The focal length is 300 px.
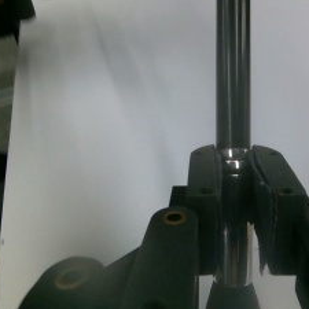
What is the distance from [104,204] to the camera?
0.232 metres

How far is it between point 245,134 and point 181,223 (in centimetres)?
3.6

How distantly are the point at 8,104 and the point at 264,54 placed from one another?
4.290ft

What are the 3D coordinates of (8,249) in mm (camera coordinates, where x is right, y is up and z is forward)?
(-99, -66, 227)

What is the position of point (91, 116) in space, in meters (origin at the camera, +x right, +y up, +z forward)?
(-0.056, 0.035, 0.288)

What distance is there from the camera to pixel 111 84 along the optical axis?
307 mm

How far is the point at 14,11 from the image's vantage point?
32.3 centimetres

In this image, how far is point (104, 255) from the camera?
209 millimetres

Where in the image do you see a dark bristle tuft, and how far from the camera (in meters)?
[232,91], 0.084 meters

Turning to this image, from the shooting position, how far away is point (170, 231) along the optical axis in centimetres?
6.4

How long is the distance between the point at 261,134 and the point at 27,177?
19.4 cm

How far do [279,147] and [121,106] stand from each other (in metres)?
0.148

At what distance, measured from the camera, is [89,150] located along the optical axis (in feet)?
0.868

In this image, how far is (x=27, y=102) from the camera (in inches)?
12.39

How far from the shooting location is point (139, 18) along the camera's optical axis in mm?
368

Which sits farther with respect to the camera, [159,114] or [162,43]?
[162,43]

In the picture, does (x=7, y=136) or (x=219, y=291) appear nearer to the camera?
(x=219, y=291)

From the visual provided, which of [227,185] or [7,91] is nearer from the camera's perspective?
[227,185]
